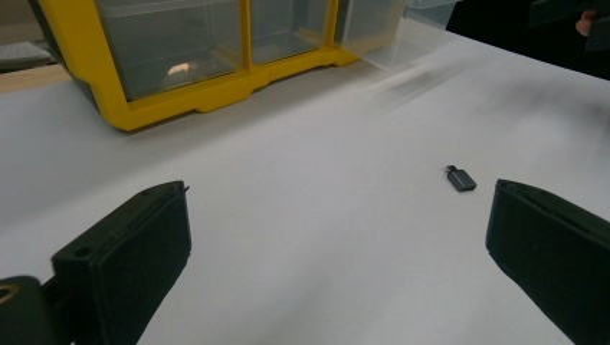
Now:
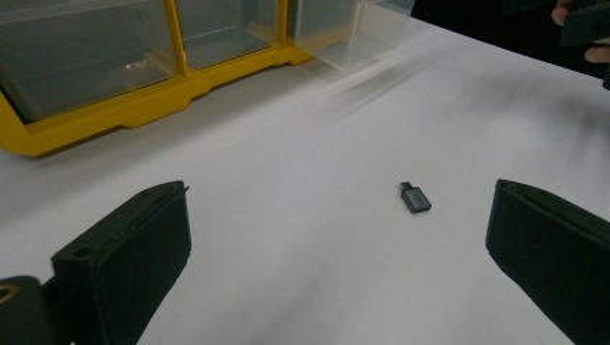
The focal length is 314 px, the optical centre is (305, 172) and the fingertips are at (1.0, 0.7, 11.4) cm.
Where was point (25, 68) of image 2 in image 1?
[131, 55]
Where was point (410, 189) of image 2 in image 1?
[456, 171]
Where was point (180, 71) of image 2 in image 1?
[245, 65]
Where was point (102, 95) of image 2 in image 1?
[180, 83]
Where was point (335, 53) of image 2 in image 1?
[379, 56]
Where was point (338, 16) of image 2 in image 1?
[379, 25]
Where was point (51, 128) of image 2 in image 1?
[144, 107]
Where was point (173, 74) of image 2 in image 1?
[238, 67]
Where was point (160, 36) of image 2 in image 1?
[228, 35]
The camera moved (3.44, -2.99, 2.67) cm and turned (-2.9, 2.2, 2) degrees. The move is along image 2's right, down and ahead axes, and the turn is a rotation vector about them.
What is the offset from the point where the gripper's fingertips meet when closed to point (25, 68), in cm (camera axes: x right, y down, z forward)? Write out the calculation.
Same point in image 1: (131, 55)
Lens distortion: small
Without the rotation = (131, 55) rotated by (2.9, -2.2, -2) degrees = (107, 40)
Shift in x = 107 - 25 = 82 px
Pixels from centre = 107 - 305 = -198 px
Depth = (focal length · move right - pixels from centre · move ahead) / shift = (314 · 3.44 - (-198) · 2.67) / 82 = (1080.16 - (-528.66)) / 82 = 1608.82 / 82 = 19.6 cm
Right of the camera ≈ -17.7 cm
Down from the camera ≈ -6.6 cm
From the fingertips = (right, down, depth) - fingertips = (-17.7, -6.6, 19.6) - (1.0, 0.7, 11.4) = (-18.7, -7.3, 8.2) cm
Would closing now pinch that exact spot? no
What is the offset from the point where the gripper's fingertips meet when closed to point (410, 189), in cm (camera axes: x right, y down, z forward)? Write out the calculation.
Same point in image 1: (456, 171)
Lens distortion: small
Without the rotation = (456, 171) rotated by (2.9, -2.2, -2) degrees = (441, 150)
Shift in y = 150 - 189 = -39 px
Pixels from centre = 150 - 172 = -22 px
Depth = (focal length · move down - pixels from centre · move ahead) / shift = (314 · (-2.99) - (-22) · 2.67) / (-39) = (-938.86 - (-58.74)) / (-39) = -880.12 / (-39) = 22.6 cm
Right of the camera = (x - centre x) · depth / focal length = (410 - 305) · 22.6 / 314 = 7.6 cm
Down from the camera = (y - centre y) · depth / focal length = (189 - 172) · 22.6 / 314 = 1.2 cm
From the fingertips = (right, down, depth) - fingertips = (7.6, 1.2, 22.6) - (1.0, 0.7, 11.4) = (6.6, 0.5, 11.2) cm
Would closing now pinch that exact spot? no
